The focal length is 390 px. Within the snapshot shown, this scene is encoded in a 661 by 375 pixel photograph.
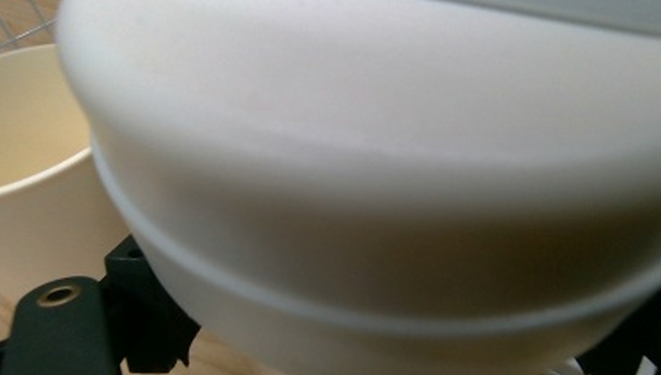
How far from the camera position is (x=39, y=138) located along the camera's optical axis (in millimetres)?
157

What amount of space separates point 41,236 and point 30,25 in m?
0.36

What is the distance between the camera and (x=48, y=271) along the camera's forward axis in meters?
0.12

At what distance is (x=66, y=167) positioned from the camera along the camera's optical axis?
10.0 cm

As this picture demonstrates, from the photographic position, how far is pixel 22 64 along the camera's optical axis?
14.4 centimetres

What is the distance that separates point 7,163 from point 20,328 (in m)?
0.13

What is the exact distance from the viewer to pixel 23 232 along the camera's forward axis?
0.11 m

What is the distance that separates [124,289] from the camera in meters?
0.07

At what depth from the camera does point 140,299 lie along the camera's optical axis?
0.07 m

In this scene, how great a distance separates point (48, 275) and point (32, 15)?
14.85 inches

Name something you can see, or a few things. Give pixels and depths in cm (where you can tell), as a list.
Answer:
- mug (15, 168): 15.3 cm
- bowl (386, 160)

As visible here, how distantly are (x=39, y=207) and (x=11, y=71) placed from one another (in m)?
0.07

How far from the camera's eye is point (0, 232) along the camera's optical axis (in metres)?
0.10

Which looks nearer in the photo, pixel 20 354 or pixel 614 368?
pixel 20 354

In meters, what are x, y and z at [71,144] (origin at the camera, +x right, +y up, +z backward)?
(-0.110, 0.018, -0.164)

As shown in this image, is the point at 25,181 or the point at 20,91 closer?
the point at 25,181

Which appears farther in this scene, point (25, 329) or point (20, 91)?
point (20, 91)

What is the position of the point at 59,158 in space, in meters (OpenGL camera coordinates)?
(-0.116, 0.012, -0.165)
